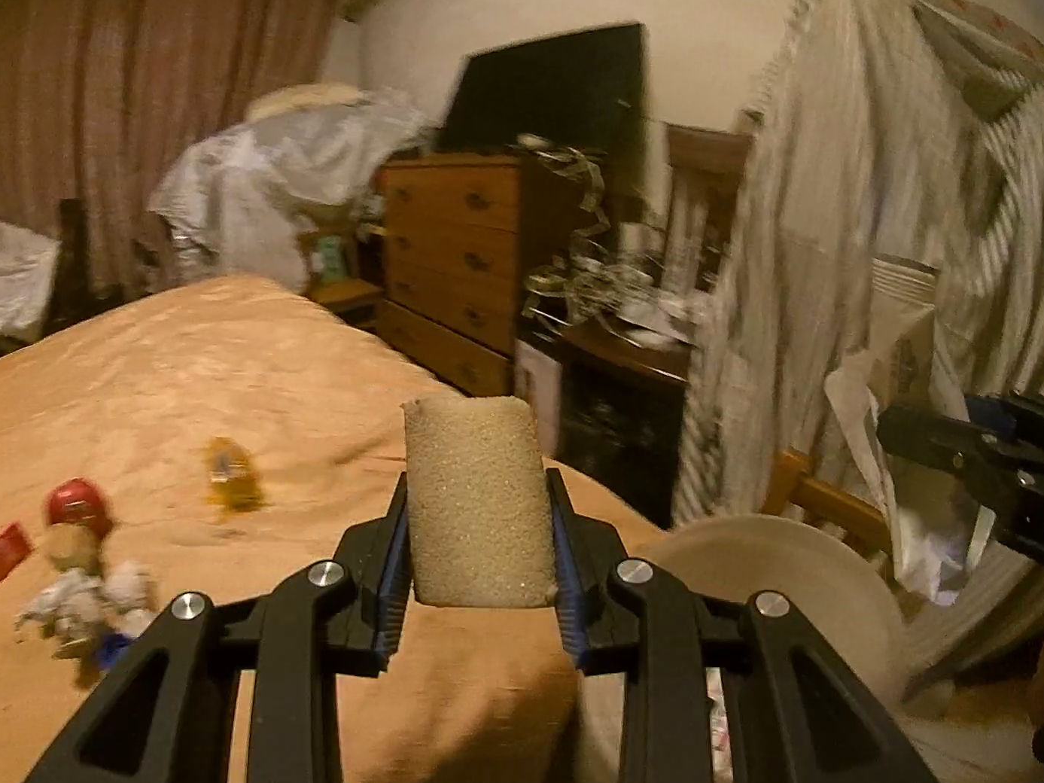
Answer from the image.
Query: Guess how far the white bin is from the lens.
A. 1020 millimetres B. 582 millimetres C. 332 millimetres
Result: C
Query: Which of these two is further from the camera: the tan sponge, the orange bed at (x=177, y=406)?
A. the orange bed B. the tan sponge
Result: A
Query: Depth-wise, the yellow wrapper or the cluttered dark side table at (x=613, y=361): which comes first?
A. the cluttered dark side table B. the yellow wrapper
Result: B
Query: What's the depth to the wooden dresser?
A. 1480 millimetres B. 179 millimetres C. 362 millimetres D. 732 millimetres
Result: A
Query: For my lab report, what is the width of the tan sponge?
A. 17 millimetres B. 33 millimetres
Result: B
